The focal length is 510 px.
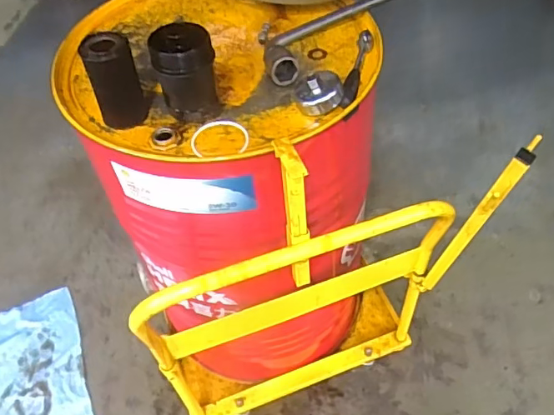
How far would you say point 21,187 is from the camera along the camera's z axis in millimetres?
1934

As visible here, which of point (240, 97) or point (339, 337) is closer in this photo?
point (240, 97)

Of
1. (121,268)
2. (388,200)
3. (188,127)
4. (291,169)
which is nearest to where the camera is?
(291,169)

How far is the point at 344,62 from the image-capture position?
889mm

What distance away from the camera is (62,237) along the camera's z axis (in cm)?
183.3

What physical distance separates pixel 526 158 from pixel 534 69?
1486 millimetres

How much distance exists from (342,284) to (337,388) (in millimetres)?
501

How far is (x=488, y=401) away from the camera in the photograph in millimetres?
1373

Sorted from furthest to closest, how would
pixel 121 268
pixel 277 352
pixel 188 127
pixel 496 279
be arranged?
pixel 121 268, pixel 496 279, pixel 277 352, pixel 188 127

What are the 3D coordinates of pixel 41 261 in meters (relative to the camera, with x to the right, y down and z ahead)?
(-0.792, 0.181, 1.767)

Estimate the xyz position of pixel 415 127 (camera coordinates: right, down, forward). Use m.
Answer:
(0.550, -0.320, 2.022)

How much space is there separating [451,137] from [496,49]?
54.6 centimetres

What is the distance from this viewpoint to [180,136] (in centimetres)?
78.6

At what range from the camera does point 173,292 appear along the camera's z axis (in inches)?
31.23

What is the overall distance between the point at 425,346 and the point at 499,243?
0.400 meters

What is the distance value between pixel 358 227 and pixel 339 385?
76.9cm

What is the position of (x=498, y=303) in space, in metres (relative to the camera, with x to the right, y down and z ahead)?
(0.668, 0.291, 1.522)

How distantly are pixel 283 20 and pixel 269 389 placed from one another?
35.88 inches

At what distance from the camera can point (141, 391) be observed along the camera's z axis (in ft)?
4.771

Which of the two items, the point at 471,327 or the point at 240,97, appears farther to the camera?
the point at 471,327

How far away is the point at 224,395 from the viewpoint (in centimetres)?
138.2

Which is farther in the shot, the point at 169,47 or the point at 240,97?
the point at 240,97

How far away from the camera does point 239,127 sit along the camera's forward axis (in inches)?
31.11
